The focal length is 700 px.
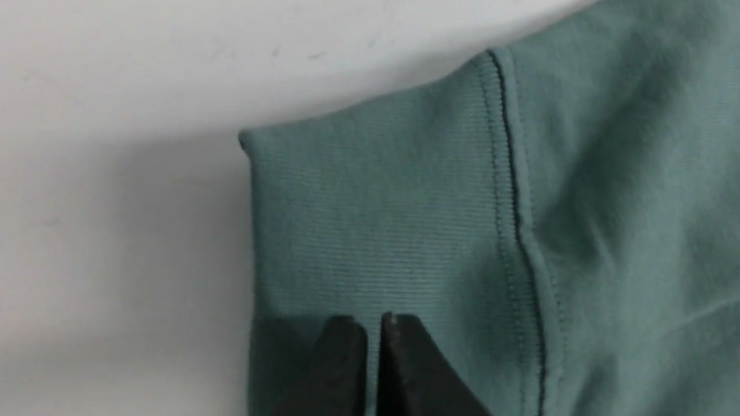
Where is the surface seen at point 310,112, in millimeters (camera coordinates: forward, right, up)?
(168, -14, 23)

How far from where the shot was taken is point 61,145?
157mm

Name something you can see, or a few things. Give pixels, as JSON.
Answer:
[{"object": "ribbed cuff", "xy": [373, 213]}]

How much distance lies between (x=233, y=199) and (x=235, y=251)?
1.2 centimetres

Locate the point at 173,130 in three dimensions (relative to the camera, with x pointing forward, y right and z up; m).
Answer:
(0.162, -0.046, 0.018)

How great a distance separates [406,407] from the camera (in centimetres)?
8.5

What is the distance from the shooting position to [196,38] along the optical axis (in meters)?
0.166

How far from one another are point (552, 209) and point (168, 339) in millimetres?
93

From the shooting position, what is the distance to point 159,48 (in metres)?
0.164

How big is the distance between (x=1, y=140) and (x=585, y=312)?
133 mm

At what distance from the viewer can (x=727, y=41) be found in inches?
7.04

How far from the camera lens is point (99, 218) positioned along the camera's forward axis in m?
0.157

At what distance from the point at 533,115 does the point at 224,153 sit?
73 mm

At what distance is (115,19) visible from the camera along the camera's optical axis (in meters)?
0.162

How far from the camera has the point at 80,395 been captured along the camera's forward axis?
153mm
